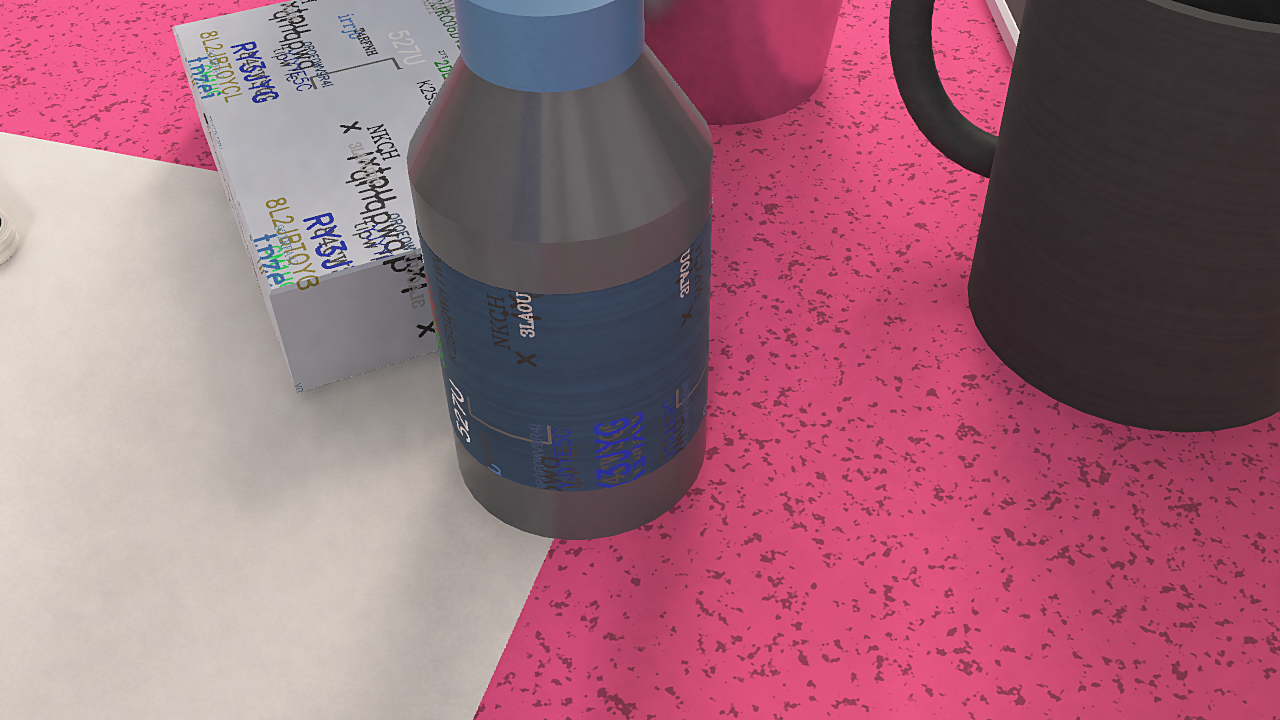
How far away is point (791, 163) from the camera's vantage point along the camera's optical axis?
0.351m

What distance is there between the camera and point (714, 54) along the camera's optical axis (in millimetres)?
345

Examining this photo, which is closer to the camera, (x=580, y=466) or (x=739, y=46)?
(x=580, y=466)

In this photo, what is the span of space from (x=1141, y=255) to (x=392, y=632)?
160 mm

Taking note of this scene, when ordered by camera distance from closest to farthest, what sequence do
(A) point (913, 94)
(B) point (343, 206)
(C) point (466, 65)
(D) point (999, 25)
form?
(C) point (466, 65) < (B) point (343, 206) < (A) point (913, 94) < (D) point (999, 25)

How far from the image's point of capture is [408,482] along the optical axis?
0.892ft

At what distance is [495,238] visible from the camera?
0.209 m

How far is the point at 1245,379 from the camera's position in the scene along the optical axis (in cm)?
26.8

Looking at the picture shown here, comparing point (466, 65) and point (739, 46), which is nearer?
point (466, 65)

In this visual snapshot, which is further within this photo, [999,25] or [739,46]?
[999,25]

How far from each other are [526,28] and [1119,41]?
0.353 feet

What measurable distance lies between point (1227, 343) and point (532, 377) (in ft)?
0.457

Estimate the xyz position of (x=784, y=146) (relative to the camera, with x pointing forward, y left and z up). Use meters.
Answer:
(0.356, -0.039, 0.058)

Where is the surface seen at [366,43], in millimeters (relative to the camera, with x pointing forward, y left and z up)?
(340, 71, 82)

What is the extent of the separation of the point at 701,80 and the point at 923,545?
0.152m

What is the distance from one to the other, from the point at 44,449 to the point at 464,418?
0.099 m

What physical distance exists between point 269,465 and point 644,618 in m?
0.088

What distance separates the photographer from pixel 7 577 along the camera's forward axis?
0.256 m

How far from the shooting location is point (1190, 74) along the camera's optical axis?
224mm

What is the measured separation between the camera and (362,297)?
0.281 m

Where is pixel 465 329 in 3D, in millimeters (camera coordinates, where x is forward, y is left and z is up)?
(229, 31, 5)

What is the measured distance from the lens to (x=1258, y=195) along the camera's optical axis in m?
0.235

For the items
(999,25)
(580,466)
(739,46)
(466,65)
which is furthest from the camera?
(999,25)
